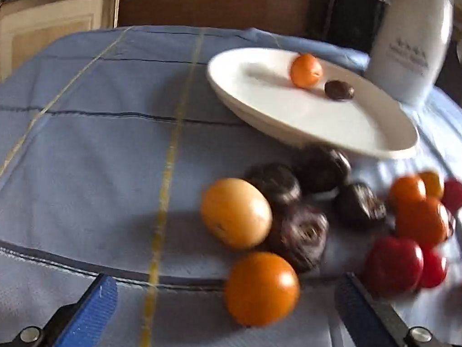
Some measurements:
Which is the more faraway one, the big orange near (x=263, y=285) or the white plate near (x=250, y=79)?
the white plate
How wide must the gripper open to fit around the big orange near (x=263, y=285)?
roughly 3.6 cm
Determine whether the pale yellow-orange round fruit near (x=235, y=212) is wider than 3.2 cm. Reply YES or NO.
YES
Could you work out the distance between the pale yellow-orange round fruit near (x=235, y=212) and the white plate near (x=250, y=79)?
roughly 24.5 cm
